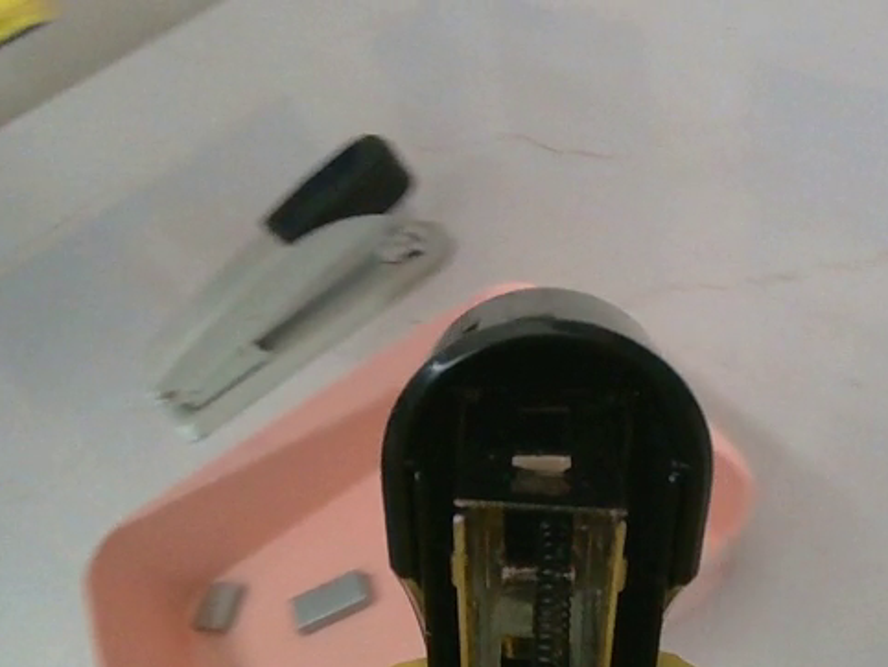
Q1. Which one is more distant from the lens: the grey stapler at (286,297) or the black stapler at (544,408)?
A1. the grey stapler

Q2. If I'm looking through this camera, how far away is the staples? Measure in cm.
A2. approx. 24.3 centimetres

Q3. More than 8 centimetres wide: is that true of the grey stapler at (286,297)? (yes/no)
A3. no

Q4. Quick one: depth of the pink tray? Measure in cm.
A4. approx. 24.3 centimetres

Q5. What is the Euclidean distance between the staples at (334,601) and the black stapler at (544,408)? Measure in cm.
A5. approx. 20.5 centimetres

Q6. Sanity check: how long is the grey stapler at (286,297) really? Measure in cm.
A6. approx. 13.2 centimetres

